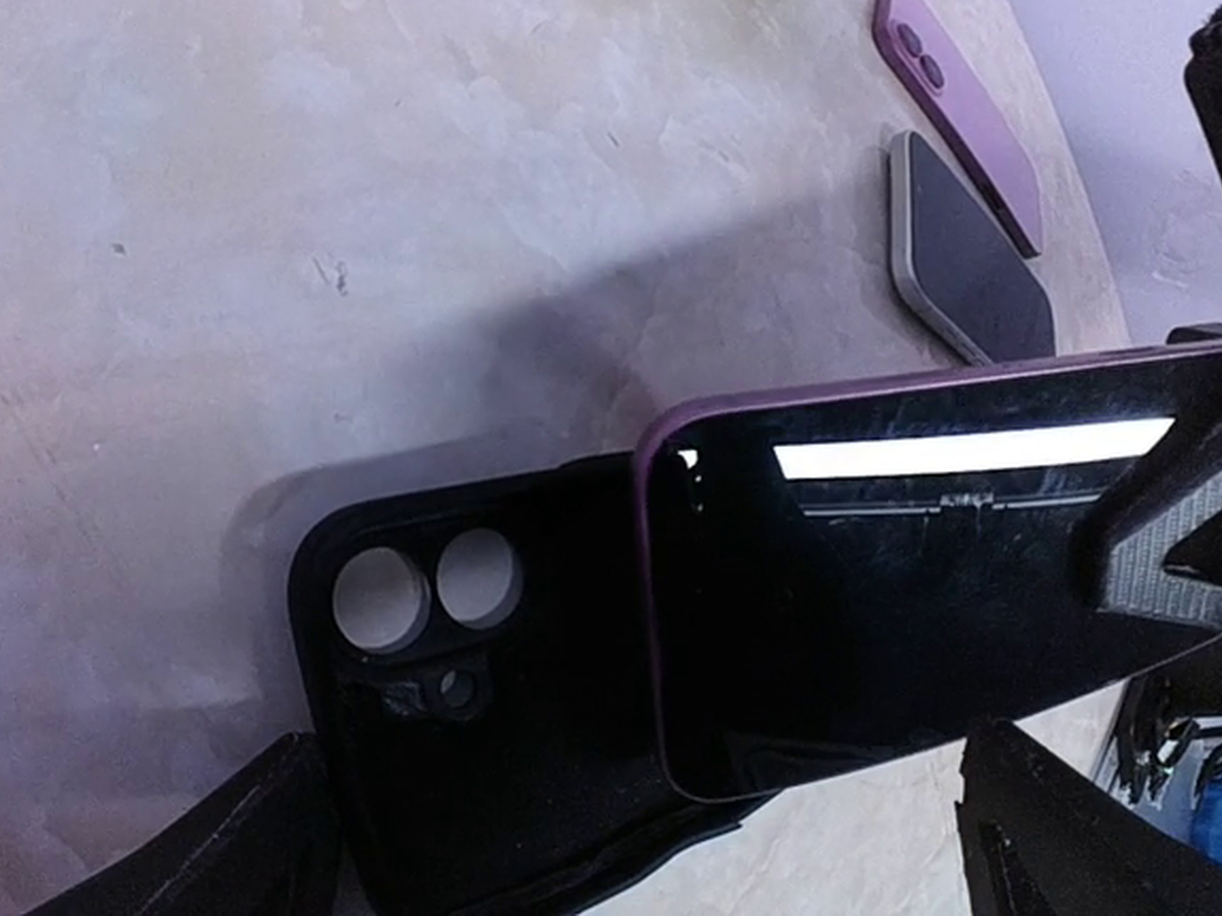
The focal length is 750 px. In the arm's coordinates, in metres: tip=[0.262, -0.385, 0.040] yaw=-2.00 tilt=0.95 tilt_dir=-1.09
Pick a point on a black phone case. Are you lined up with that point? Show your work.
Black phone case: pixel (464, 704)
Spot straight below the gripper: (526, 745)
Offset right in the picture ≈ -0.011 m
Offset up in the picture ≈ 0.008 m
Picture right, in the arm's axes = (cos(yaw), sin(yaw)) = (cos(-2.00), sin(-2.00)) = (-0.416, -0.909)
Picture up, in the arm's axes = (-sin(yaw), cos(yaw)) = (0.909, -0.416)
Move = offset right * picture right + offset up * picture up = -0.011 * (-0.416, -0.909) + 0.008 * (0.909, -0.416) = (0.012, 0.007) m
Goal = tip + move = (0.262, -0.385) + (0.012, 0.007) = (0.274, -0.378) m
Length of the move = sqrt(0.012^2 + 0.007^2) = 0.014 m
Lined up (within 0.02 m)? 0.014 < 0.02, so yes
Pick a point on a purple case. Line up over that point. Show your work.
Purple case: pixel (953, 77)
Spot straight below the gripper: (526, 745)
Offset right in the picture ≈ 0.211 m
Offset up in the picture ≈ 0.243 m
Picture right, in the arm's axes = (cos(yaw), sin(yaw)) = (cos(-2.00), sin(-2.00)) = (-0.416, -0.909)
Picture up, in the arm's axes = (-sin(yaw), cos(yaw)) = (0.909, -0.416)
Move = offset right * picture right + offset up * picture up = 0.211 * (-0.416, -0.909) + 0.243 * (0.909, -0.416) = (0.133, -0.293) m
Goal = tip + move = (0.262, -0.385) + (0.133, -0.293) = (0.395, -0.678) m
Length of the move = sqrt(0.133^2 + (-0.293)^2) = 0.322 m
Lined up to begin with (within 0.02 m)? 0.322 >= 0.02, so no
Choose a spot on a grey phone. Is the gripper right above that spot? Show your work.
Grey phone: pixel (970, 247)
Spot straight below the gripper: (526, 745)
Offset right in the picture ≈ 0.183 m
Offset up in the picture ≈ 0.145 m
Picture right, in the arm's axes = (cos(yaw), sin(yaw)) = (cos(-2.00), sin(-2.00)) = (-0.416, -0.909)
Picture up, in the arm's axes = (-sin(yaw), cos(yaw)) = (0.909, -0.416)
Move = offset right * picture right + offset up * picture up = 0.183 * (-0.416, -0.909) + 0.145 * (0.909, -0.416) = (0.056, -0.227) m
Goal = tip + move = (0.262, -0.385) + (0.056, -0.227) = (0.318, -0.612) m
Length of the move = sqrt(0.056^2 + (-0.227)^2) = 0.234 m
Lined up (within 0.02 m)? 0.234 >= 0.02, so no
